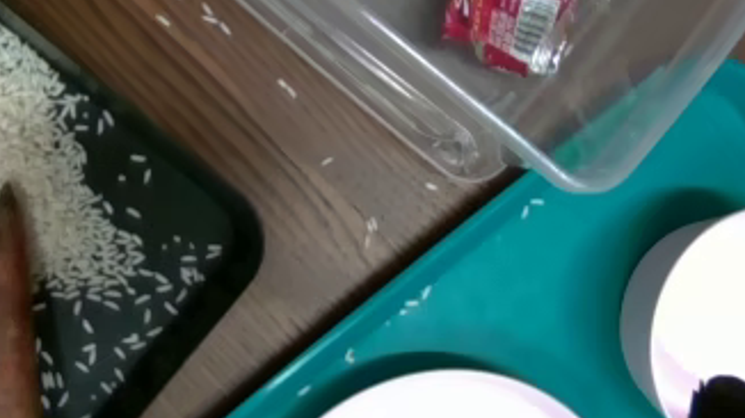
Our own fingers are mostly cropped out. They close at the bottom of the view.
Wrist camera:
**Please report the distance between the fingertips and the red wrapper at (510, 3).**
The red wrapper at (510, 3) is 10.6 inches away.

